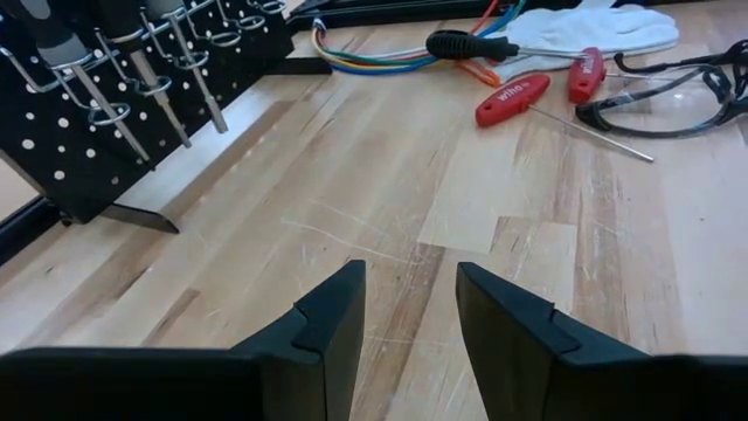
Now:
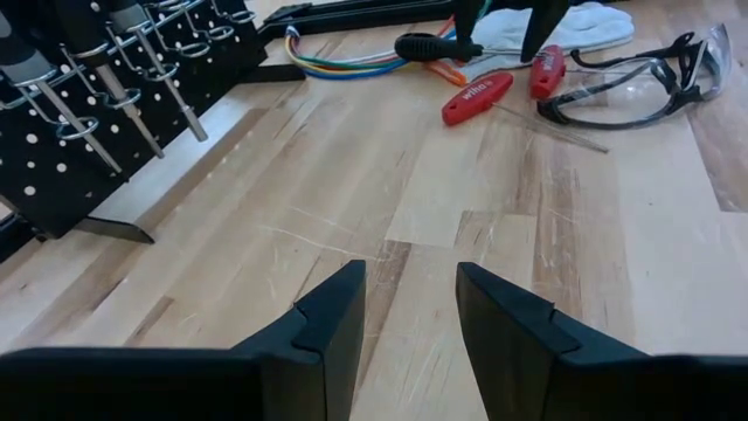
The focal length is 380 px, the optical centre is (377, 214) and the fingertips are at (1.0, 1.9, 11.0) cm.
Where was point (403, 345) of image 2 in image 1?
[438, 354]
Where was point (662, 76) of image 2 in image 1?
[714, 84]
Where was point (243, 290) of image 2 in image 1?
[270, 286]
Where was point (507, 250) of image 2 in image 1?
[547, 260]
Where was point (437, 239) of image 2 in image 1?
[472, 244]
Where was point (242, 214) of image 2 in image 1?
[268, 208]
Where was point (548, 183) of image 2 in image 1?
[589, 191]
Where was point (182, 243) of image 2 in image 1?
[207, 235]
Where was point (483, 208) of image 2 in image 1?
[520, 214]
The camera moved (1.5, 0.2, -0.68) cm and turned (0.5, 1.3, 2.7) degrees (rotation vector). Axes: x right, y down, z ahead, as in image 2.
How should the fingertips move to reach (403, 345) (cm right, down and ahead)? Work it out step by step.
Same point in image 1: (438, 354)
Lens distortion: small
With the camera's turn undone = (438, 354) rotated by (-0.5, -1.3, -2.7) degrees = (436, 354)
Disparity in x = 436 - 403 = 33 px
Pixels from centre = 436 - 377 = 59 px
Depth = (focal length * move right - pixels from centre * move ahead) / disparity = (380 * 1.5 - 59 * (-0.68)) / 33 = (570 - (-40.12)) / 33 = 610.12 / 33 = 18.5 cm
Right of the camera = (x - centre x) * depth / focal length = (403 - 377) * 18.5 / 380 = 1.3 cm
Down from the camera = (y - centre y) * depth / focal length = (345 - 214) * 18.5 / 380 = 6.4 cm
Offset = (right, down, depth) - fingertips = (1.3, 6.4, 18.5) - (1.0, 1.9, 11.0) = (0.3, 4.5, 7.5) cm
Would the fingertips close on that exact spot? no
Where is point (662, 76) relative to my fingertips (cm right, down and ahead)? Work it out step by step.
Same point in image 1: (714, 84)
Lens distortion: small
With the camera's turn undone = (714, 84) rotated by (-0.5, -1.3, -2.7) degrees = (692, 75)
Disparity in x = 692 - 662 = 30 px
Pixels from centre = 692 - 377 = 315 px
Depth = (focal length * move right - pixels from centre * move ahead) / disparity = (380 * 1.5 - 315 * (-0.68)) / 30 = (570 - (-214.2)) / 30 = 784.2 / 30 = 26.1 cm
Right of the camera ~ 19.8 cm
Down from the camera ~ -9.6 cm
Offset = (right, down, depth) - fingertips = (19.8, -9.6, 26.1) - (1.0, 1.9, 11.0) = (18.8, -11.5, 15.1) cm
Would the fingertips close on that exact spot? no
